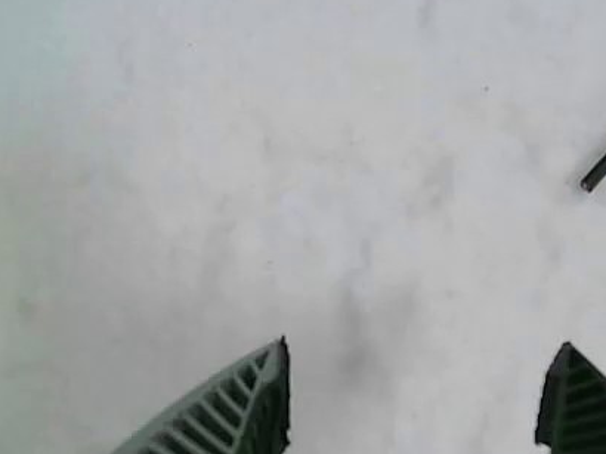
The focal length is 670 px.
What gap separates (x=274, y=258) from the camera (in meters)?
0.163

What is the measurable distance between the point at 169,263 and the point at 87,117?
46mm

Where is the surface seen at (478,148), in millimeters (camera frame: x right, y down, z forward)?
(42, -19, 159)

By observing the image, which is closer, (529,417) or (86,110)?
(529,417)

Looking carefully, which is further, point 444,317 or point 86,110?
point 86,110

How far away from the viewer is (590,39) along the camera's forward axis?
15.9 centimetres

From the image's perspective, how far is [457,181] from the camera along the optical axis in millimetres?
159

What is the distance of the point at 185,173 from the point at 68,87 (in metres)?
0.041

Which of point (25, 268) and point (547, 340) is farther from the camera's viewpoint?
point (25, 268)

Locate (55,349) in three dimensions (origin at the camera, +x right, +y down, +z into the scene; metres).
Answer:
(-0.062, 0.031, 0.168)

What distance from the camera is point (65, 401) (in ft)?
0.543

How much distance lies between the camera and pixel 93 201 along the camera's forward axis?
174 mm

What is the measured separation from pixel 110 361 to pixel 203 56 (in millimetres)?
81

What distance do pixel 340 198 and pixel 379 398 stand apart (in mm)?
48

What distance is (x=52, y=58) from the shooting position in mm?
183

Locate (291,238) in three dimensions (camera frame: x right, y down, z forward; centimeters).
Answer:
(-0.3, 0.3, 16.3)

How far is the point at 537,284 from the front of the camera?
5.97 inches

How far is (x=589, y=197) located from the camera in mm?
153

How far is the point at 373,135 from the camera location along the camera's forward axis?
6.45 inches

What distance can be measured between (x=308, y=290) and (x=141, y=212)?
0.048m

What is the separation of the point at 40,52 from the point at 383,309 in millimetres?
115
